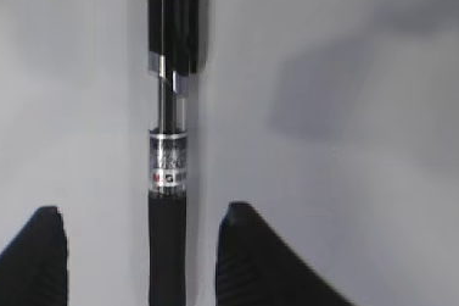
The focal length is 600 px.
How far do I shift left or right to line up with the black pen located at (168, 133)? In centimeters, please. No need to be exact. Answer: right: 1 centimetre
If the end effector travels 3 centimetres straight along where it's pointed, does it stop short of the black pen located at (168, 133)? Return a boolean. Answer: true
